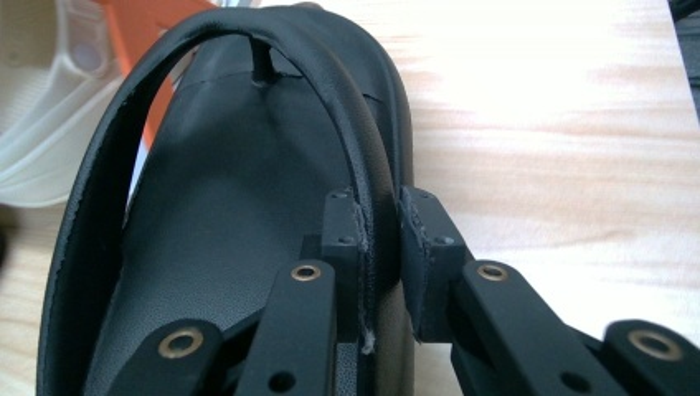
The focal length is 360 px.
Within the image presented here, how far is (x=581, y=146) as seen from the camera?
18.7cm

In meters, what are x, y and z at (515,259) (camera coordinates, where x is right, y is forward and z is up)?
(0.079, 0.169, -0.029)

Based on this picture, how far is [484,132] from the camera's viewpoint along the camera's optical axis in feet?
0.67

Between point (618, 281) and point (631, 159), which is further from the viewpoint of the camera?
point (631, 159)

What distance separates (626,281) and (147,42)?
28.9 centimetres

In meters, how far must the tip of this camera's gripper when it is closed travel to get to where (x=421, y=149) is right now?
0.11

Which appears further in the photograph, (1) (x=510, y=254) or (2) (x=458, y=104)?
(2) (x=458, y=104)

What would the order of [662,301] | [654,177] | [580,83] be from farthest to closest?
[580,83], [654,177], [662,301]

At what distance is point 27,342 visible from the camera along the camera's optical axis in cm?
21.0

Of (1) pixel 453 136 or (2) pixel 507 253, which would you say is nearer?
(2) pixel 507 253

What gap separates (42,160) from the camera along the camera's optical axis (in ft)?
0.69

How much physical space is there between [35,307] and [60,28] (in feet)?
0.56

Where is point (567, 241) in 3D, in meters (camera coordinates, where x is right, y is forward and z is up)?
(0.102, 0.167, -0.021)

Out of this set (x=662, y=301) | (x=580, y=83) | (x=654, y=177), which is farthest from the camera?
(x=580, y=83)

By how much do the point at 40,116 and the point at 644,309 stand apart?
0.32 metres

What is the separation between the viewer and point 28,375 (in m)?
0.20

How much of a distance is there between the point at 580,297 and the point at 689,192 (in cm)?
7.4

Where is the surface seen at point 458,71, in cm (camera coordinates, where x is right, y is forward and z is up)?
(7.0, 23.0, 8.1)

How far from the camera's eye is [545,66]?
0.707 feet

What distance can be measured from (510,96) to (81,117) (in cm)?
26.3

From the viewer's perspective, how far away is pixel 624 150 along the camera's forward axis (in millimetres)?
181

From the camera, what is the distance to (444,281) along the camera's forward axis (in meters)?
0.07

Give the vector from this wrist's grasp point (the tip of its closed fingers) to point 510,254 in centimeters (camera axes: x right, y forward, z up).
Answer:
(6.8, 5.8, -2.1)

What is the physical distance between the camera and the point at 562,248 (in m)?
0.17

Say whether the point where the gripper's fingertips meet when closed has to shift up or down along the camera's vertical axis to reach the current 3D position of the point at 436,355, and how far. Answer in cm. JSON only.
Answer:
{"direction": "down", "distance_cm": 6.3}

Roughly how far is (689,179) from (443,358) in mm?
143

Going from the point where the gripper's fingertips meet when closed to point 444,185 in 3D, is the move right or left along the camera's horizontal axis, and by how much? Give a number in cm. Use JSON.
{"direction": "right", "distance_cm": 4.3}
